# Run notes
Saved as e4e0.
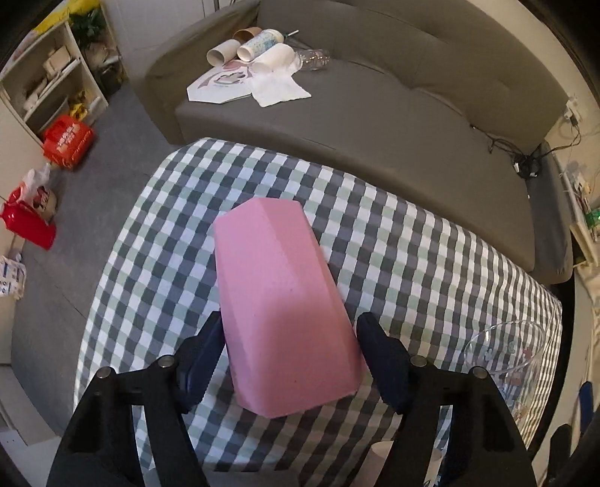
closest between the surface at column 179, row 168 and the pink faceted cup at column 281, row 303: The pink faceted cup at column 281, row 303.
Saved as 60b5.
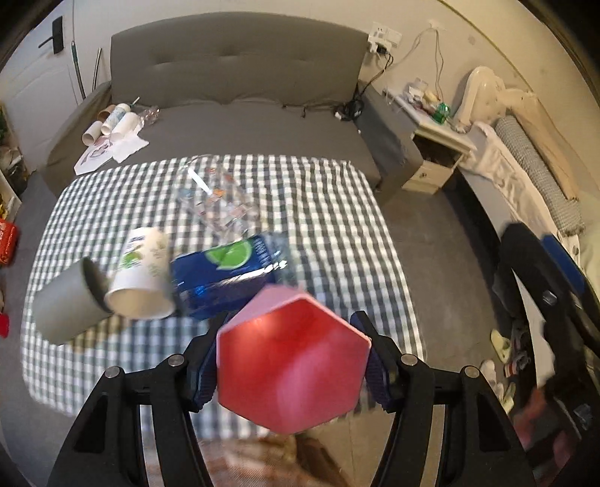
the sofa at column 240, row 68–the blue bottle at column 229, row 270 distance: 97.6 cm.
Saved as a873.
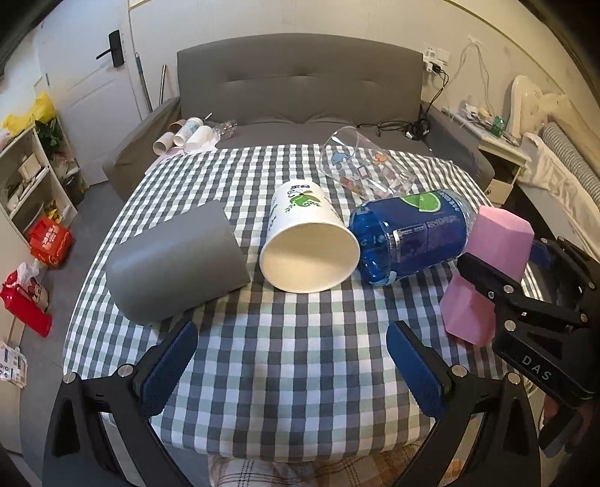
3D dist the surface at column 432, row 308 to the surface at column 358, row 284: 7.5 cm.
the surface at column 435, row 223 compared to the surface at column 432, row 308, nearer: The surface at column 435, row 223.
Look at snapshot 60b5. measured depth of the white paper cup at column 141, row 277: 17.5 cm.
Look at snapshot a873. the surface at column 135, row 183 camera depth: 68.5 cm.
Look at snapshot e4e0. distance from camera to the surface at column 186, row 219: 15.3 cm.
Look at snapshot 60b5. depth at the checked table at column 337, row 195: 35.7 cm.
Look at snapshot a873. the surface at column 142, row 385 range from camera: 5.6 cm.
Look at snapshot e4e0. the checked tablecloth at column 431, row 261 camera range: 15.7 cm.
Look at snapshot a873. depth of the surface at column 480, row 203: 27.3 cm.
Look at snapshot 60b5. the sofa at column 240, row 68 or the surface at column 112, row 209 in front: The surface at column 112, row 209.
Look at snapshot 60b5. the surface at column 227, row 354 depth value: 7.7 cm.
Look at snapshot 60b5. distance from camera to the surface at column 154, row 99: 72.4 cm.
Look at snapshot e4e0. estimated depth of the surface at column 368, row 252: 15.5 cm.
